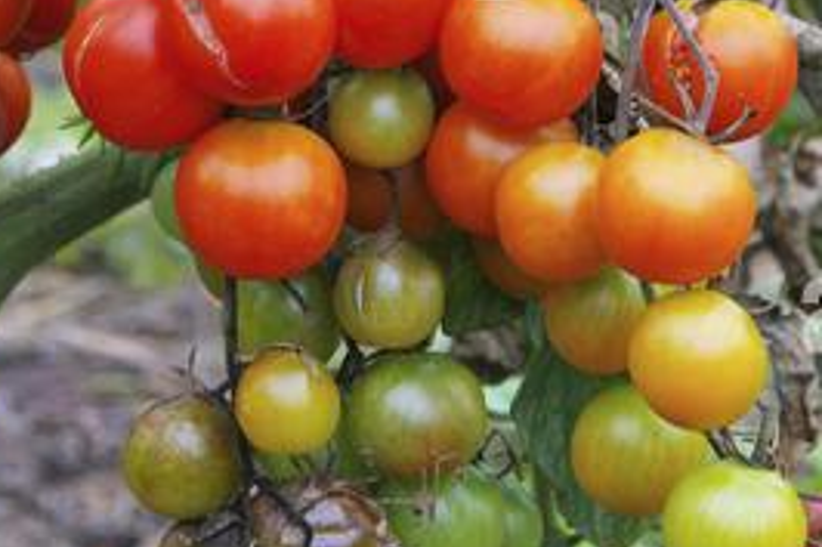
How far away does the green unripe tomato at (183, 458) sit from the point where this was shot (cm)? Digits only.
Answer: 76.8
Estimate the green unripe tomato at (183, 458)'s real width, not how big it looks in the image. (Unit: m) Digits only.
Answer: 0.026
